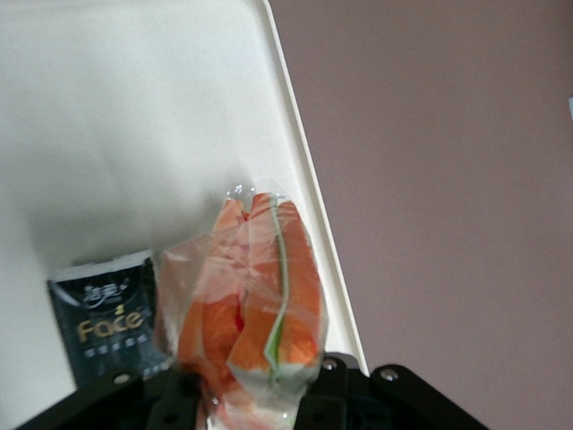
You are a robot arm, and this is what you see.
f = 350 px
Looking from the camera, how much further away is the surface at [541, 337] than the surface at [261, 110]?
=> about 3.9 inches
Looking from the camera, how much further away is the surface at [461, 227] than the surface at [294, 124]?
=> about 2.1 inches
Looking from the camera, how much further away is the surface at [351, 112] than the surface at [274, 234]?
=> about 4.6 inches
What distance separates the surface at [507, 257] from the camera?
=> about 12.6 inches
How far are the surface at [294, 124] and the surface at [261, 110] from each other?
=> about 1.0 inches
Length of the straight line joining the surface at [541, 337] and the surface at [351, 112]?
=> about 11.6 inches
